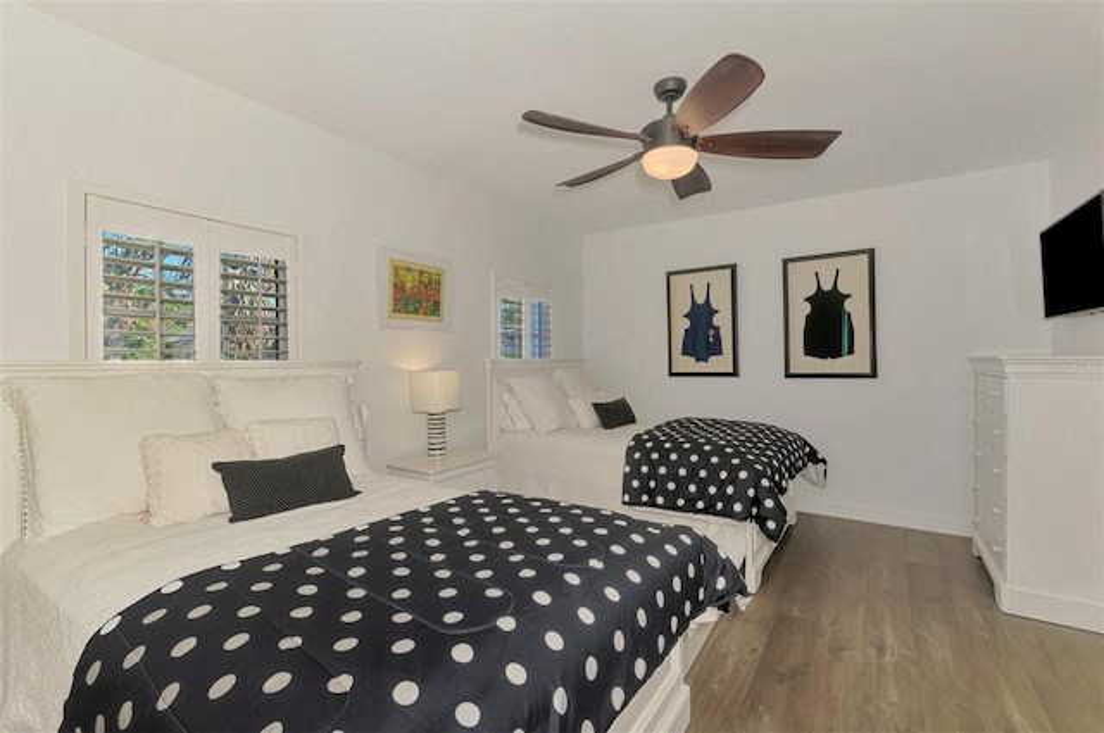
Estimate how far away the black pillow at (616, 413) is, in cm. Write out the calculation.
Edge pixels: (596, 417), (632, 408)
Physical size ≈ 29.2 cm
Size in pixels = √((632 − 596)² + (417 − 408)²) = 37 px
Focal length ≈ 500 px
Distance from the camera = focal length × physical size ÷ size in pixels = 500 × 29.2 ÷ 37 = 394.6 cm
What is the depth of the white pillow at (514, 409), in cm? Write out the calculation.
Edge pixels: (502, 384), (527, 431)
Physical size ≈ 41.7 cm
Size in pixels = √((527 − 502)² + (431 − 384)²) = 53 px
Distance from the camera = focal length × physical size ÷ size in pixels = 500 × 41.7 ÷ 53 = 393.4 cm
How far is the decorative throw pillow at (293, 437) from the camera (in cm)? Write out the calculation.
Edge pixels: (248, 442), (337, 429)
Physical size ≈ 37.1 cm
Size in pixels = √((337 − 248)² + (442 − 429)²) = 90 px
Distance from the camera = focal length × physical size ÷ size in pixels = 500 × 37.1 ÷ 90 = 206.1 cm
